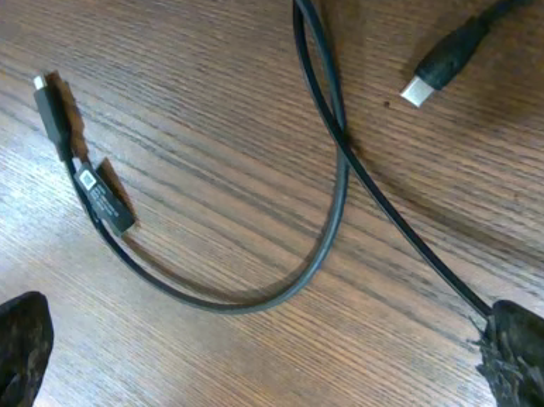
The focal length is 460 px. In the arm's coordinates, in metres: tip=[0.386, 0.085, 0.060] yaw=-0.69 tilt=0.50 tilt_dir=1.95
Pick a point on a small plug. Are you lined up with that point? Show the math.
Small plug: at (443, 62)
Spot straight below the gripper: (359, 221)
Offset right in the picture ≈ 0.024 m
Offset up in the picture ≈ 0.053 m
Picture right, in the arm's axes = (cos(yaw), sin(yaw)) = (cos(-0.69), sin(-0.69)) = (0.771, -0.637)
Picture up, in the arm's axes = (-sin(yaw), cos(yaw)) = (0.637, 0.771)
Move = offset right × picture right + offset up × picture up = 0.024 × (0.771, -0.637) + 0.053 × (0.637, 0.771) = (0.052, 0.026) m
Target = tip + move = (0.386, 0.085) + (0.052, 0.026) = (0.438, 0.111) m
Length of the move = √(0.052² + 0.026²) = 0.058 m
Lined up (within 0.02 m)? 0.058 ≥ 0.02, so no
